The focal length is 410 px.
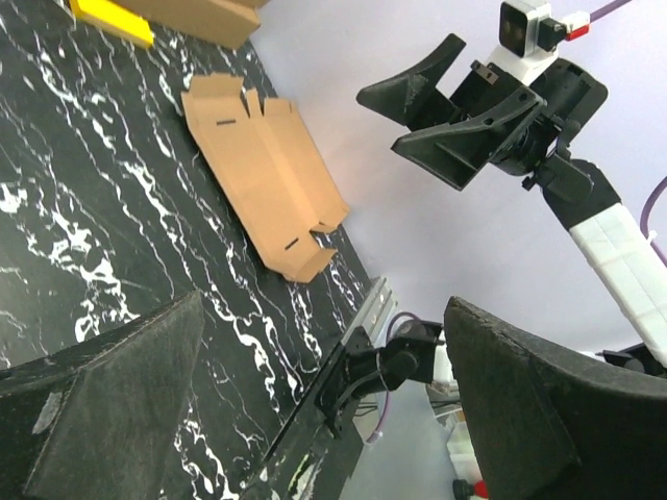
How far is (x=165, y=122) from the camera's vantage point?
18.47 inches

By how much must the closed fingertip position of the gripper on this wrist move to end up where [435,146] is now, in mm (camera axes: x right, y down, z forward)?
(96, -111, 204)

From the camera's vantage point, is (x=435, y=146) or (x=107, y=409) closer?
(x=107, y=409)

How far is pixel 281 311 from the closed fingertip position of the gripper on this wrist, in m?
0.393

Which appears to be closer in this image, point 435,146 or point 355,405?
point 435,146

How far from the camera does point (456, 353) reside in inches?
5.17

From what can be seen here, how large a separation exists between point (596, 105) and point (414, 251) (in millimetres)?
448

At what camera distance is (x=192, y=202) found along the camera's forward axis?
462 millimetres

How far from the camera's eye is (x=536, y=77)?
413 millimetres

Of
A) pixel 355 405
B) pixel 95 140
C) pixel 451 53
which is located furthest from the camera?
pixel 355 405

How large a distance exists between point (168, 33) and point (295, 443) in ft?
1.772

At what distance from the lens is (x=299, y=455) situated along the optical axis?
46.9 cm

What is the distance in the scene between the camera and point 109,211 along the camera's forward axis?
367 millimetres

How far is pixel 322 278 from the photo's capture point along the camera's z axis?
25.78 inches

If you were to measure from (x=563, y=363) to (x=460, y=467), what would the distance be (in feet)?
2.904

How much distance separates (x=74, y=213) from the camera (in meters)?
0.339

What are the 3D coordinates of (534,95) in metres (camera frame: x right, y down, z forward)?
(0.170, -0.129, 0.330)

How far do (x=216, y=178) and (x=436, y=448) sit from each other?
659 mm

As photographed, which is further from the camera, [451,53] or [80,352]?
[451,53]

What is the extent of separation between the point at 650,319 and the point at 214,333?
45.6 cm

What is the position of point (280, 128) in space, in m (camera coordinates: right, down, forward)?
(-0.077, -0.213, 0.700)

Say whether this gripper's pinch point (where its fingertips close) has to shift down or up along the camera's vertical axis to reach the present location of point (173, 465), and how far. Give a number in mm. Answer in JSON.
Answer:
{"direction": "down", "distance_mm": 157}

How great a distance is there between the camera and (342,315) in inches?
26.30

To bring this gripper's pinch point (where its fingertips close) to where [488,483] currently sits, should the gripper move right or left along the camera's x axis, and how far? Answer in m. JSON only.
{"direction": "right", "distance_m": 0.044}

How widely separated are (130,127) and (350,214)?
480 mm

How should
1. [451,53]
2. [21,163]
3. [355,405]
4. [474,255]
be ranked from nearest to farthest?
[21,163] → [451,53] → [355,405] → [474,255]

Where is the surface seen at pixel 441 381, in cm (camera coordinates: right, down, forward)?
(15.0, 16.8, 52.9)
